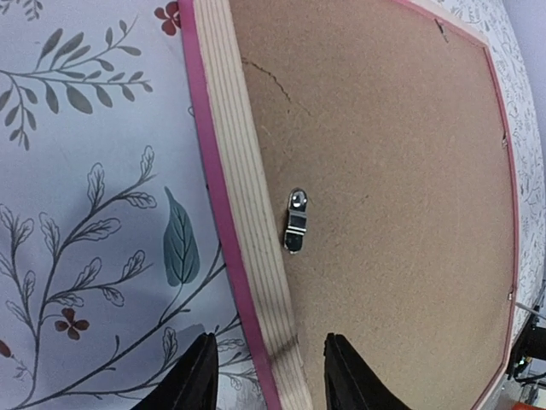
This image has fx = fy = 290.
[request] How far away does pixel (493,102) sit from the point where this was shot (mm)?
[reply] 227
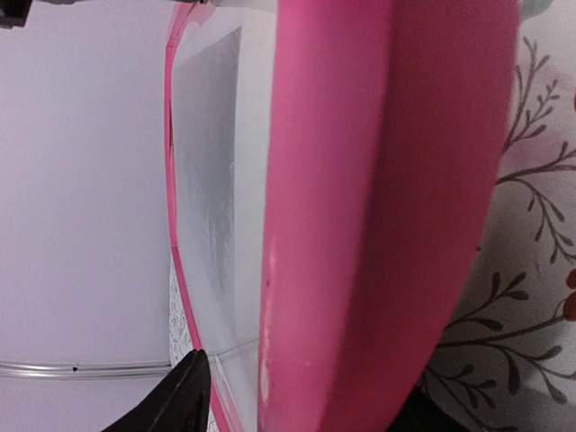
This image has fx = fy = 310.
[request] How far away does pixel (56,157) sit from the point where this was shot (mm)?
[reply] 465
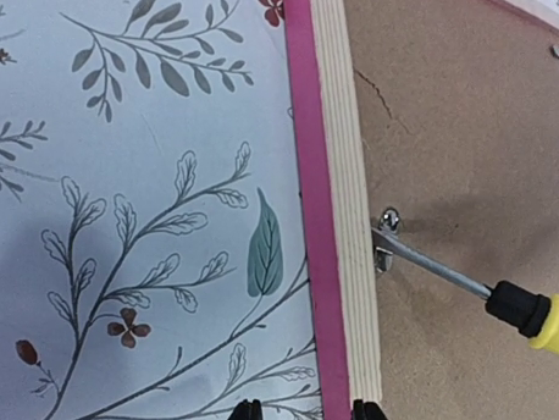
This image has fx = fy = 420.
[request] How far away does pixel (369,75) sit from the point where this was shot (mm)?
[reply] 145
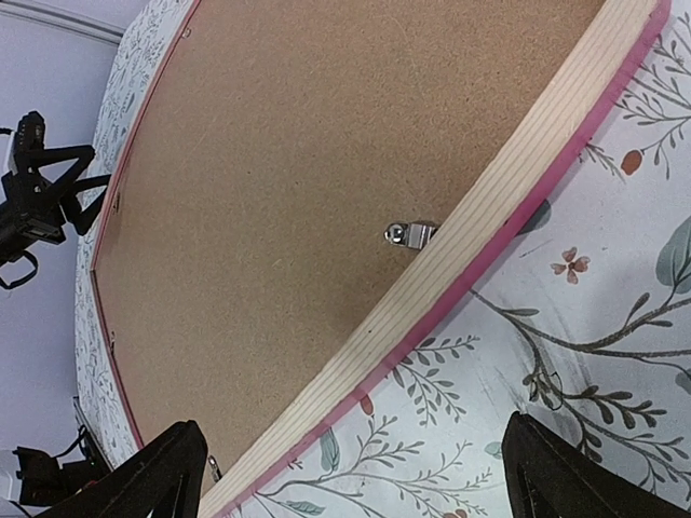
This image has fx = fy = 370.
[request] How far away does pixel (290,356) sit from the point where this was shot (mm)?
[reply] 149
